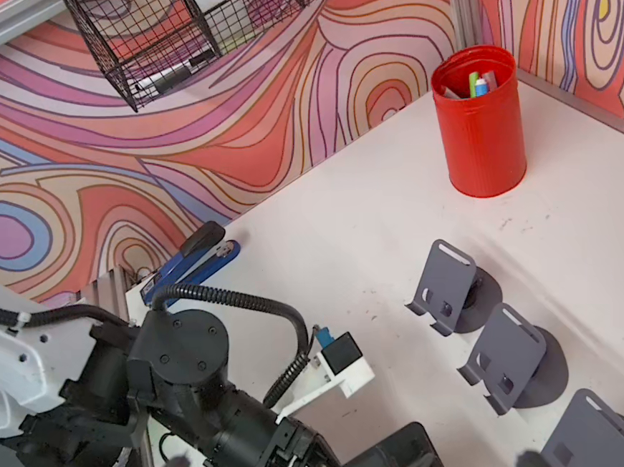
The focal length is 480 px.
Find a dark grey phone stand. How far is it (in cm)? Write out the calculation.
Location: (460, 291)
Edge pixels: (433, 317), (474, 261)
Size in the image = √((474 − 433)² + (317 − 261)²) = 69 px
Actual size ≈ 7.9 cm
Depth = focal length × actual size / size in the image = 480 × 7.9 / 69 = 55.0 cm
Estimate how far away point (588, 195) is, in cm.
61.0
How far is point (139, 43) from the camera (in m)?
0.644
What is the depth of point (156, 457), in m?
0.555
